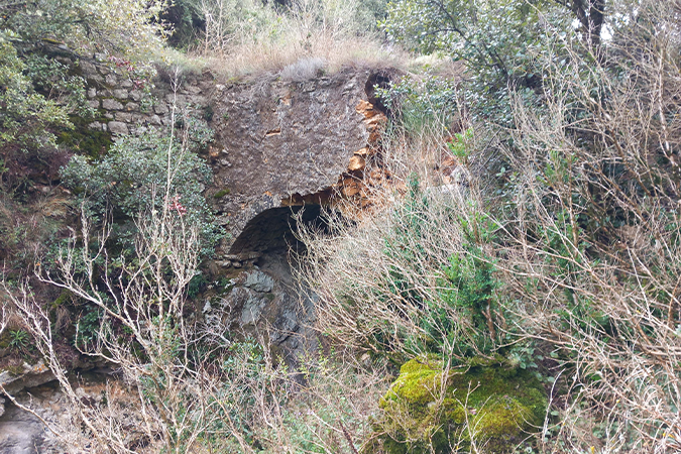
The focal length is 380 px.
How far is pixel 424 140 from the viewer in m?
6.01

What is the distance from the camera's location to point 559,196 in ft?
10.0

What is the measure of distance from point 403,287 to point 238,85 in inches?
222

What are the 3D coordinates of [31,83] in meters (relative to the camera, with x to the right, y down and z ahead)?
(-4.57, -2.13, 5.66)

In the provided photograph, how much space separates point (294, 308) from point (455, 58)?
16.1 feet

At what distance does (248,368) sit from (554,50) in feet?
17.7

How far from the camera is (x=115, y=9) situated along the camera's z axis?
6.14m

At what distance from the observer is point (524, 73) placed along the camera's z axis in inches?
197

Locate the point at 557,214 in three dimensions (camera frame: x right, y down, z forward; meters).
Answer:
(2.00, -0.12, 3.52)

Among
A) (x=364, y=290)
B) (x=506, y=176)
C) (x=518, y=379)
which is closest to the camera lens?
(x=518, y=379)

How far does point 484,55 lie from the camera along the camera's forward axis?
5246mm

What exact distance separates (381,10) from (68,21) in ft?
29.2

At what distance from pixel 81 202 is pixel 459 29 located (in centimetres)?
612

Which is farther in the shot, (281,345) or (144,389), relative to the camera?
(281,345)

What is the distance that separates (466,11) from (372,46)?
2.46 metres

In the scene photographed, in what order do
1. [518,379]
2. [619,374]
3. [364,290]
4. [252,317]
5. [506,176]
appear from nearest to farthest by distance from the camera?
1. [619,374]
2. [518,379]
3. [364,290]
4. [506,176]
5. [252,317]

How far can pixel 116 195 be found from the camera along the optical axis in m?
5.77

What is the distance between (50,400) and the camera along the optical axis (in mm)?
4645

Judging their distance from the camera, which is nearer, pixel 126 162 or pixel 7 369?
pixel 7 369

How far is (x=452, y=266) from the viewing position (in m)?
3.40

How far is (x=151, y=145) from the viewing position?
20.4ft

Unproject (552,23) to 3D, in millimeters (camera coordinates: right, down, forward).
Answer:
(2576, -2472, 4648)

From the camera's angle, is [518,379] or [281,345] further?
[281,345]
